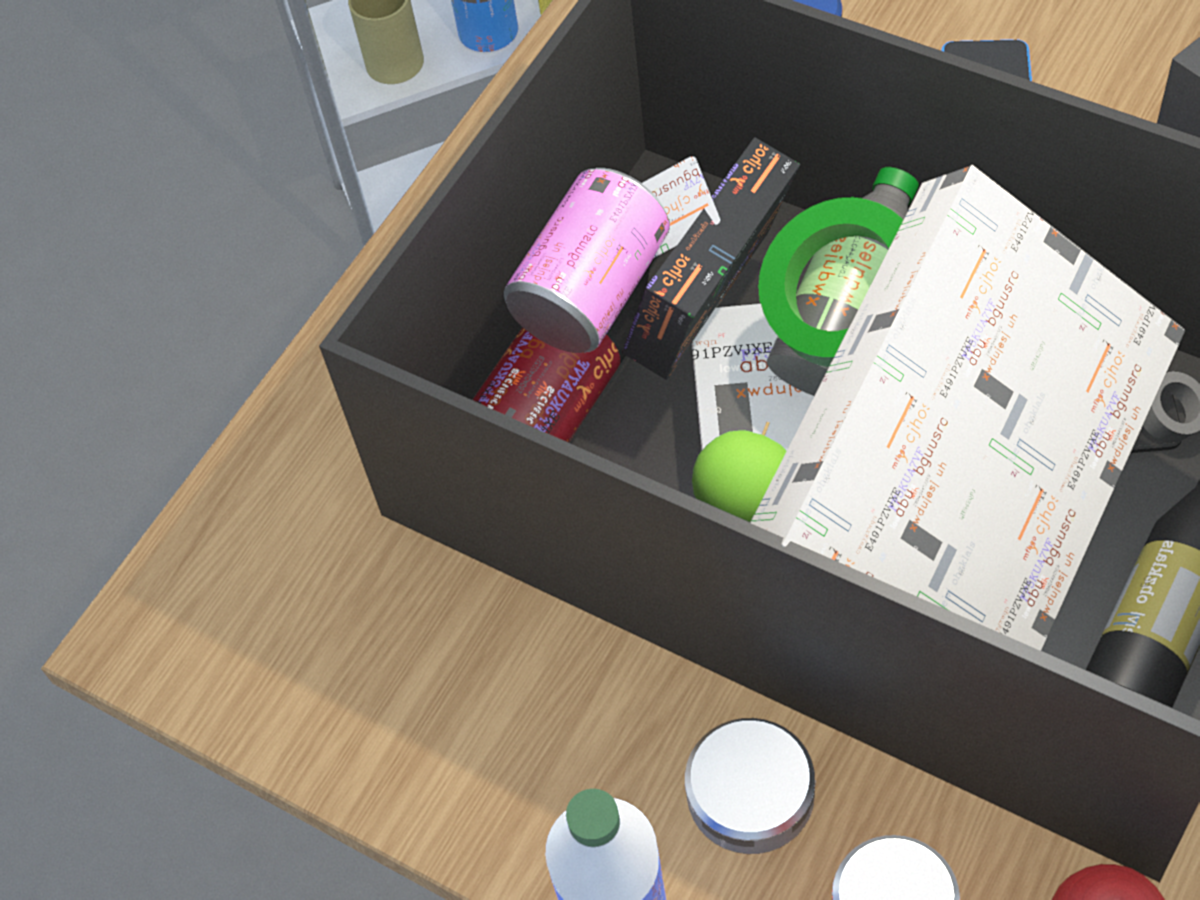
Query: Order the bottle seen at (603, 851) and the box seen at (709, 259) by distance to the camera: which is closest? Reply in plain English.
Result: The bottle is closer.
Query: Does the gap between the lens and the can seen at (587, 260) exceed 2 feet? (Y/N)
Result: Y.
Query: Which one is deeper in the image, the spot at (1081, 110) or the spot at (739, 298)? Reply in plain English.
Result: The spot at (739, 298) is farther.
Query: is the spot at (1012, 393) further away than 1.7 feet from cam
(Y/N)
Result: Y.
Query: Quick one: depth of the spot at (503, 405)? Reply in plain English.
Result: Around 4.4 feet.
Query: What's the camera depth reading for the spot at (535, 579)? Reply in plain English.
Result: 4.4 feet from the camera.
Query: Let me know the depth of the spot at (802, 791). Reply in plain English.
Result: The camera is 4.0 feet from the spot at (802, 791).
